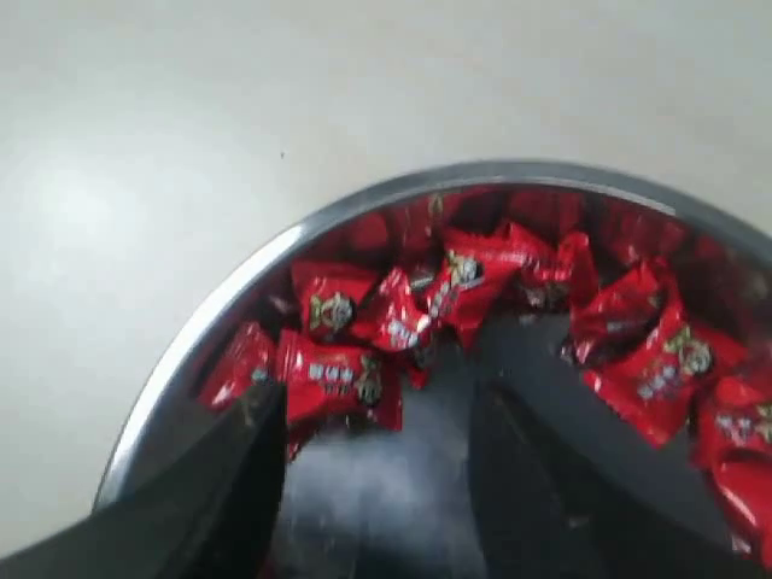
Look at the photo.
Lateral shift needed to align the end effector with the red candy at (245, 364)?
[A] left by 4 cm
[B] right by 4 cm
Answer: A
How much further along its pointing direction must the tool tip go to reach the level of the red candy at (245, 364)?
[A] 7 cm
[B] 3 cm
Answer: A
